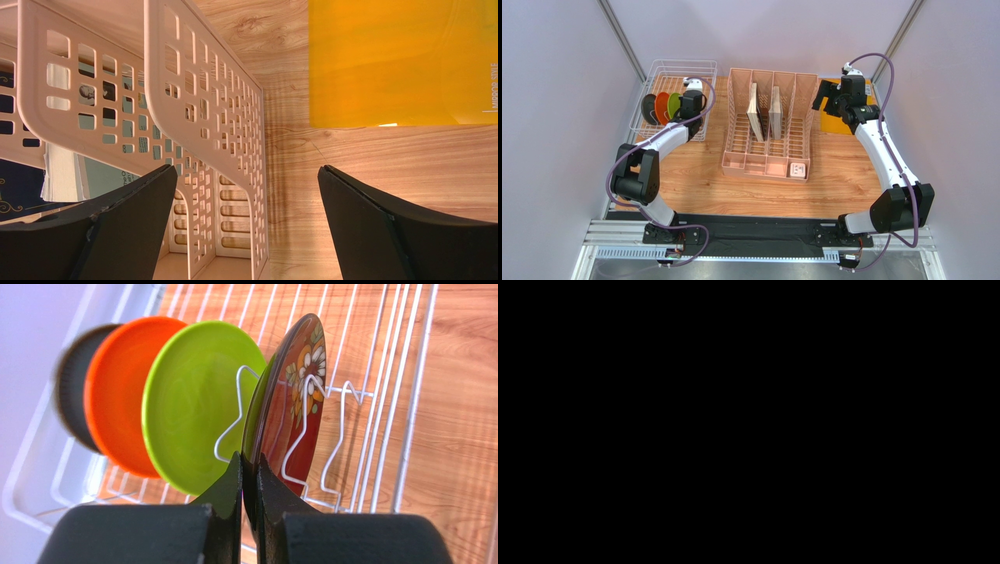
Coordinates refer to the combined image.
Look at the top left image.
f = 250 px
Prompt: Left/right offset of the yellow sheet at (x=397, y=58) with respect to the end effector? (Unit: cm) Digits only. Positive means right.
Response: 20.2

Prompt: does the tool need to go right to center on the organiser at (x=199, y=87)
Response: no

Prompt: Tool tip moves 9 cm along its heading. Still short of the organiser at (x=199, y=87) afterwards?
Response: no

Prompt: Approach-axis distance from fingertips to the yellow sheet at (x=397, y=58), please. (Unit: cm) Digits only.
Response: 21.3

